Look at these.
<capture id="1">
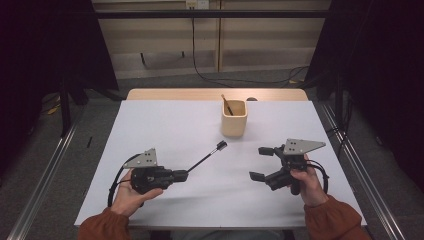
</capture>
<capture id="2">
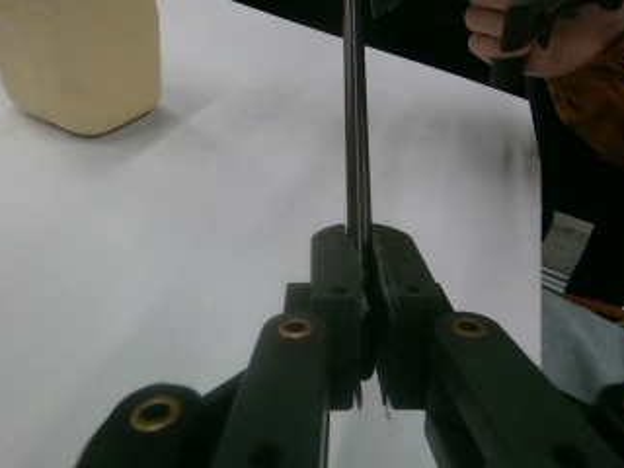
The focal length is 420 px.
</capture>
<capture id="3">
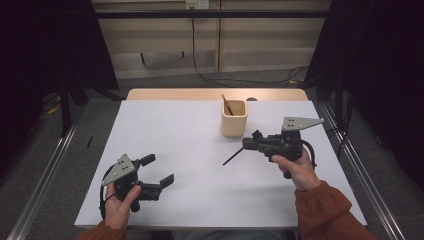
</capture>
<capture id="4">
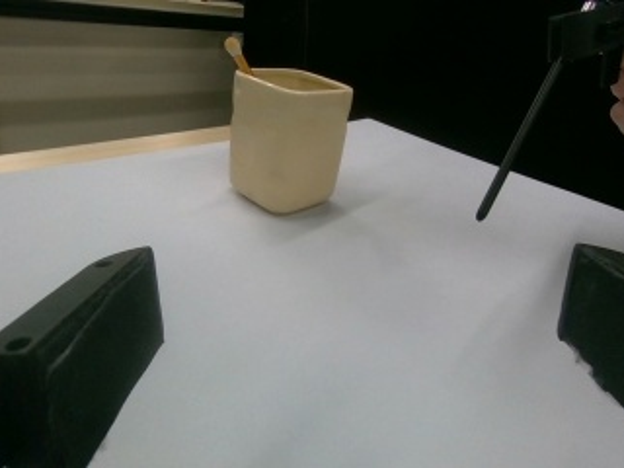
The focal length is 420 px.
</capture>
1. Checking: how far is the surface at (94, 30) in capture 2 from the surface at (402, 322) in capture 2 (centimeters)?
~26.2 cm
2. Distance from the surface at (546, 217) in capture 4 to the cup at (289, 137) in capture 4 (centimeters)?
~31.7 cm
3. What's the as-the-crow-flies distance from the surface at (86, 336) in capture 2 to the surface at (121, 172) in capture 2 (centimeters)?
~12.3 cm
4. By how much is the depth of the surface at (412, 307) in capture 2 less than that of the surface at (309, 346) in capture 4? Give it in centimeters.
17.5 cm
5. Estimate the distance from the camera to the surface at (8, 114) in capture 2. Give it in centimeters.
~29.3 cm
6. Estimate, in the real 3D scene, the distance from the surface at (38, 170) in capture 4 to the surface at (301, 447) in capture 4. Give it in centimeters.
~34.2 cm
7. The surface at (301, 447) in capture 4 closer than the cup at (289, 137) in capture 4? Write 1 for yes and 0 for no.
1
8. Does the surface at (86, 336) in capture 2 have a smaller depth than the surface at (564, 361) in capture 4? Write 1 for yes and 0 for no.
1
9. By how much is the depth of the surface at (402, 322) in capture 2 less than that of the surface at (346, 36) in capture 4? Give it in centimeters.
120.7 cm
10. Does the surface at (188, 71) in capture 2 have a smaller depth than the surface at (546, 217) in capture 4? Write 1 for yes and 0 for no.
1
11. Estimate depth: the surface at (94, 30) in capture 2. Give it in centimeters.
~24.6 cm
